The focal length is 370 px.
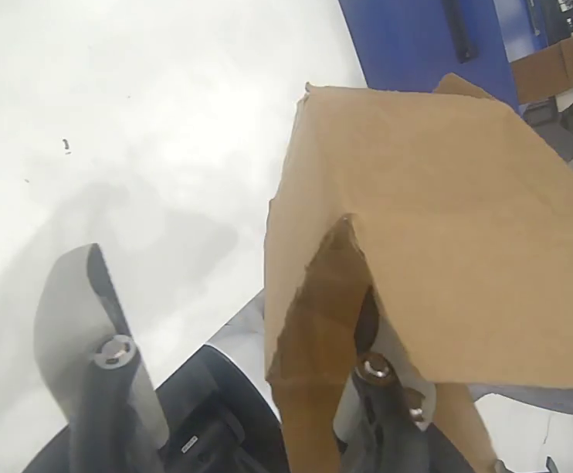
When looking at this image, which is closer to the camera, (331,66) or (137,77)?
(137,77)

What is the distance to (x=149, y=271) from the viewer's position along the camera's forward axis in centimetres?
31.9

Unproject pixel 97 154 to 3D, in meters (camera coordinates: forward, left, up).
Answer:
(0.301, 0.156, 0.068)

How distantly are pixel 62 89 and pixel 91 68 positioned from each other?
35 mm

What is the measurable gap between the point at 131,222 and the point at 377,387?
280 millimetres

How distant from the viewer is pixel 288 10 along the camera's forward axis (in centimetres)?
53.0

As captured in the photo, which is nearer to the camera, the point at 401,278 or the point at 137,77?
the point at 401,278

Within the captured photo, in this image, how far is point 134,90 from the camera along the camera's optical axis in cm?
33.6

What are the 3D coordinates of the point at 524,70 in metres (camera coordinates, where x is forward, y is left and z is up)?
(0.727, -0.434, 0.301)

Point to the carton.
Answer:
(451, 233)

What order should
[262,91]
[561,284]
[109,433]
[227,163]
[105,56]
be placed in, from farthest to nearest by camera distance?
[262,91]
[227,163]
[105,56]
[561,284]
[109,433]

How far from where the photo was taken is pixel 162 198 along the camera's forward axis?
341 mm

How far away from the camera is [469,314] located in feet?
0.26

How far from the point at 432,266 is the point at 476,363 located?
2.3 cm

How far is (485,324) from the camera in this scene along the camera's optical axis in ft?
0.25

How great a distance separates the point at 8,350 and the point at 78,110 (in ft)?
0.63

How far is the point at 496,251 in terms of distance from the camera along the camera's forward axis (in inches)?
3.55

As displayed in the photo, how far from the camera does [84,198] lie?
28.7 cm
